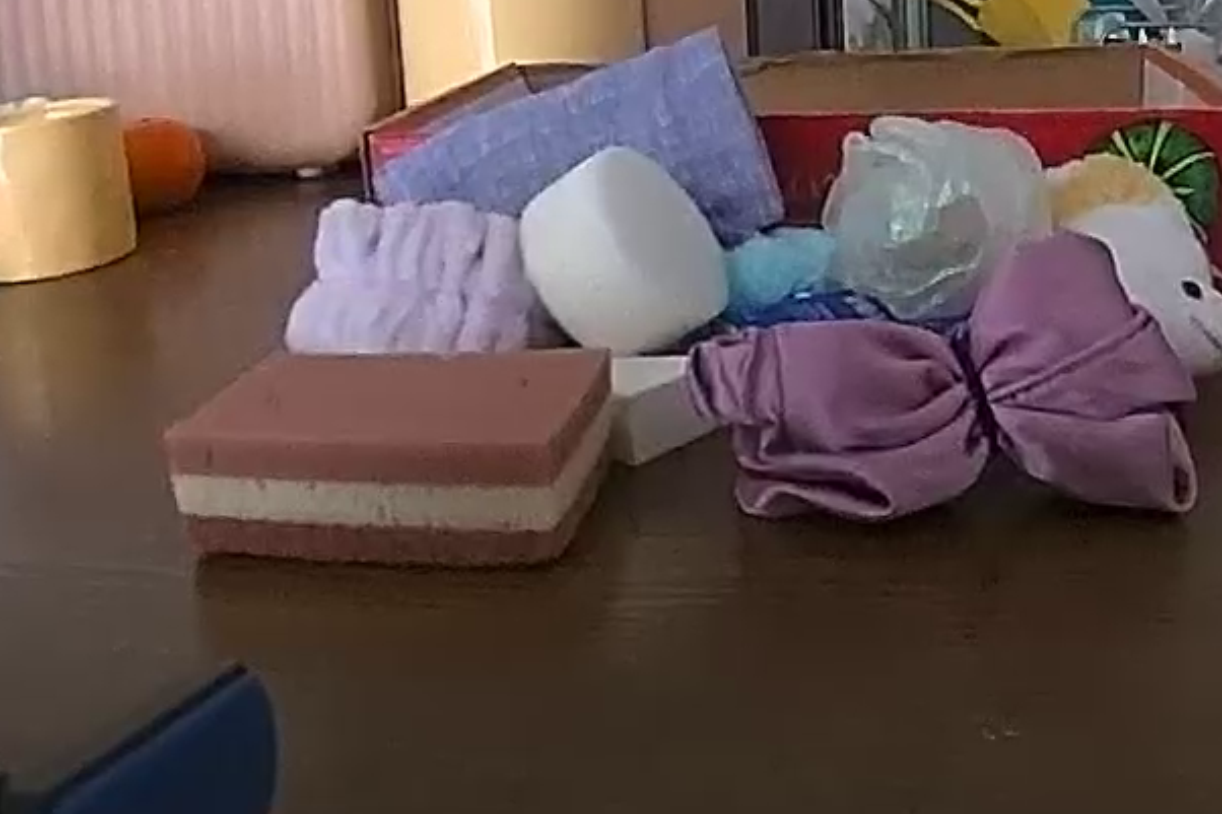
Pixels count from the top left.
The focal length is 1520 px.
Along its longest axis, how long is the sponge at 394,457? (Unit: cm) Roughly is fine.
Approximately 11 cm.
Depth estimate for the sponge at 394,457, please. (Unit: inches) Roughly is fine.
Approximately 14 in.
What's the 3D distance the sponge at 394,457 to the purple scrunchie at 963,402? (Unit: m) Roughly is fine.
Approximately 0.14 m.
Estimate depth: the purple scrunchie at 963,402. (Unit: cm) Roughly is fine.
Approximately 36 cm.
